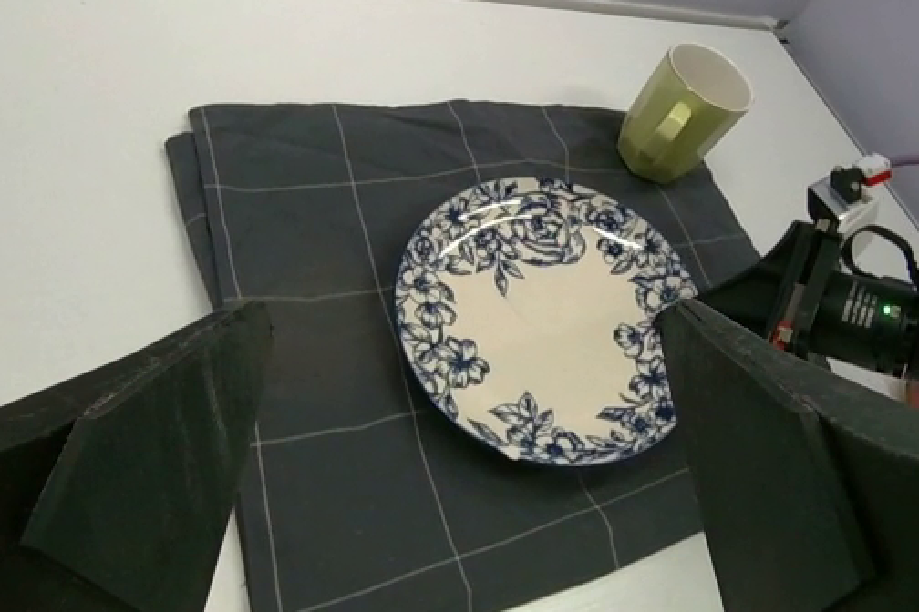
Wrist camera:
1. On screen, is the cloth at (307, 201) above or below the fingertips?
Above
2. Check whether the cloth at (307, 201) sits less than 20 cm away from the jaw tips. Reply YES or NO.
NO
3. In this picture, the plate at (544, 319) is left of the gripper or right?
Right
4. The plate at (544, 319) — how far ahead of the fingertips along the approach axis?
18.9 cm
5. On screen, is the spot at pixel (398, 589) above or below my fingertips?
Below
